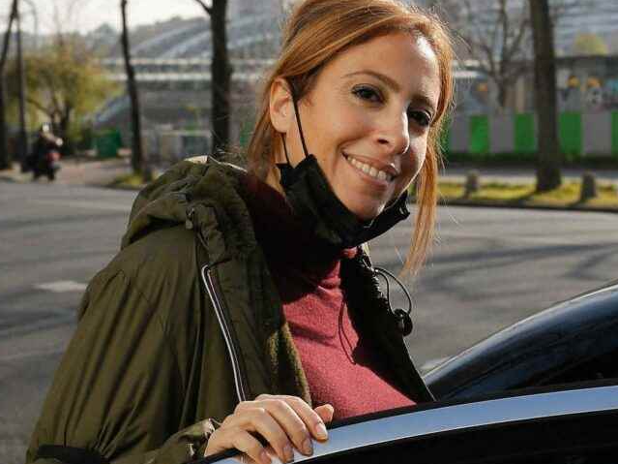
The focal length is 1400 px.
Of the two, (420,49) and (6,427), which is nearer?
(420,49)

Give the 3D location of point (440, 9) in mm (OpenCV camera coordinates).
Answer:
(287, -485, 3067)

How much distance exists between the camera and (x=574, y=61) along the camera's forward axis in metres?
57.0

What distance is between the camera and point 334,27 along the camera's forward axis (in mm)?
2196

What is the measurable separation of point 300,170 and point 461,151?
47.2 metres

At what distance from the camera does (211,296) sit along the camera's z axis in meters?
1.95

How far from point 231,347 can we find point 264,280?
13 cm

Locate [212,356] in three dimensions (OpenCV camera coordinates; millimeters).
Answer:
(-136, 175, 1968)

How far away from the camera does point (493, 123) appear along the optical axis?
47.4 m

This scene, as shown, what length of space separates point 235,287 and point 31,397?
19.0ft

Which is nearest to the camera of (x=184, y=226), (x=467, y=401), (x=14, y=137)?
(x=467, y=401)

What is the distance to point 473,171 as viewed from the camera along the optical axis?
2812 centimetres

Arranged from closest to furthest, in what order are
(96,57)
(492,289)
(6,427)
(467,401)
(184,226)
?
(467,401)
(184,226)
(6,427)
(492,289)
(96,57)

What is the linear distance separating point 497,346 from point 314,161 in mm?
1521

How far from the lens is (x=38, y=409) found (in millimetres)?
7280

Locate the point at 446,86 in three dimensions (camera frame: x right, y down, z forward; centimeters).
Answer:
(23, -25, 240)

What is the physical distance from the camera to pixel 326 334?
2.25m

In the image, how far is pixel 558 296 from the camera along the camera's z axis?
1106 cm

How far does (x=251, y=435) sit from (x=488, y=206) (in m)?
23.7

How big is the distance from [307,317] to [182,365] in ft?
1.04

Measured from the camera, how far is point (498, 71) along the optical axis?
68.5 metres

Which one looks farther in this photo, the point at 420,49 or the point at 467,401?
the point at 420,49

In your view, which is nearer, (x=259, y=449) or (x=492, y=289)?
(x=259, y=449)
